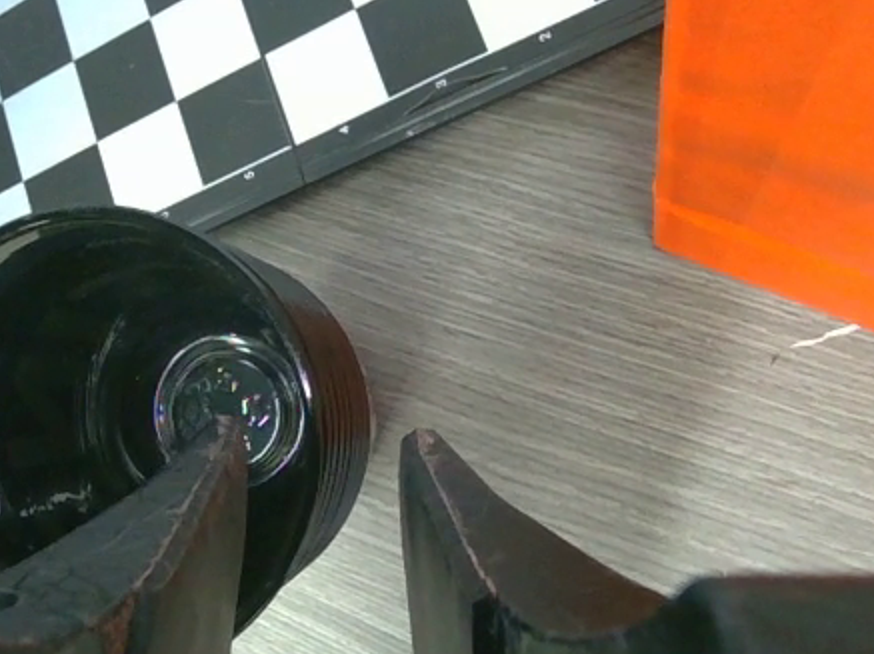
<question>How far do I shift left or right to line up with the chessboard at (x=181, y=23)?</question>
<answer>Left by 5.4 cm.</answer>
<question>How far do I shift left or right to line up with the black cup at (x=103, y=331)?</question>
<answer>Left by 5.4 cm.</answer>
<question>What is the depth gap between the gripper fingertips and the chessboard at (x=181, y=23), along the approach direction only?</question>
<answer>About 21.1 cm.</answer>
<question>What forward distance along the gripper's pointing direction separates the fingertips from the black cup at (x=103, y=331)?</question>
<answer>About 5.6 cm.</answer>
